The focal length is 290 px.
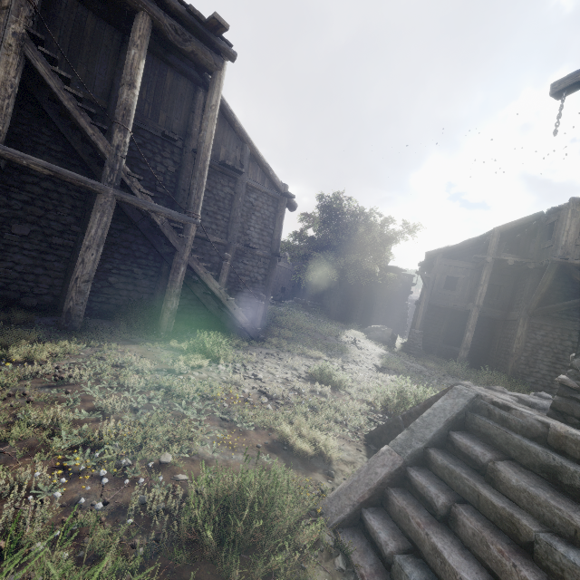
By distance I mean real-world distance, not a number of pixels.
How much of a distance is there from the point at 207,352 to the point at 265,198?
27.5 feet

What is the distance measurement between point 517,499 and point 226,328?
1101 centimetres

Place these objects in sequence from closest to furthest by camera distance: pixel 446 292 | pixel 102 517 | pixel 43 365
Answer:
pixel 102 517, pixel 43 365, pixel 446 292

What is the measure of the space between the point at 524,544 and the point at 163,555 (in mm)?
2843

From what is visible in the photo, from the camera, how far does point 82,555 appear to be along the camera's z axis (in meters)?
2.17

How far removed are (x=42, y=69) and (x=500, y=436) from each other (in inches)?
423

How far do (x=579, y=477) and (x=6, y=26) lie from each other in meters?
11.5

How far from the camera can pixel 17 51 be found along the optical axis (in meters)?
6.23

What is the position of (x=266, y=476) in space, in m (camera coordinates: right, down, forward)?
(-0.26, 2.13, 3.31)

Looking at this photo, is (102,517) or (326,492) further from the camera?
(326,492)

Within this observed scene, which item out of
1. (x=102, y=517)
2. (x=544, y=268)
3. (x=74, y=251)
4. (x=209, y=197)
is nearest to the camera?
(x=102, y=517)

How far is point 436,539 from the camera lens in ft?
8.17

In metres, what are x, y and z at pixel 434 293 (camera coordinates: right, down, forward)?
(9.83, 0.22, 19.72)

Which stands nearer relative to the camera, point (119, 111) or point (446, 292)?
point (119, 111)

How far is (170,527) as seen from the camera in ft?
8.47

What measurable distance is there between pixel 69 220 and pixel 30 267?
1.73 m

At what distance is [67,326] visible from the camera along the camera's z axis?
7.31 metres

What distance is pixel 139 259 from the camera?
1025 centimetres

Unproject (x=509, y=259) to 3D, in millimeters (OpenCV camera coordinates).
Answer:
(12001, -1658, 15836)

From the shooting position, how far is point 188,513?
8.88 feet

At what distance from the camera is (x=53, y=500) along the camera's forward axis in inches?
102

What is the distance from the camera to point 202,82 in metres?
10.9

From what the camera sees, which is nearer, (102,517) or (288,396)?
(102,517)
